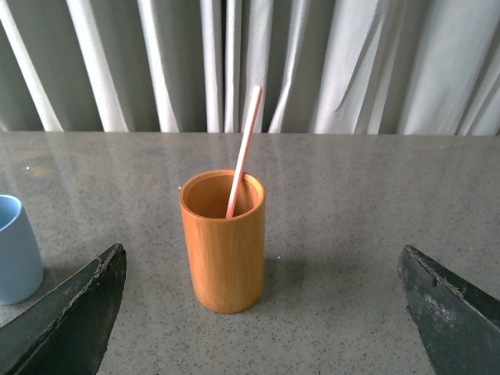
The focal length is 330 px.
**Question:** What depth would a depth sensor at the camera report for the blue cup?
a: 32 centimeters b: 18 centimeters
**Answer:** a

**Question:** sideways move needed to align with the blue cup?
a: right 23 centimeters b: left 23 centimeters
**Answer:** b

**Question:** Where is the blue cup vertically relative to where my hand is pointing, in the wrist camera image?
a: up 16 centimeters b: down 16 centimeters
**Answer:** b

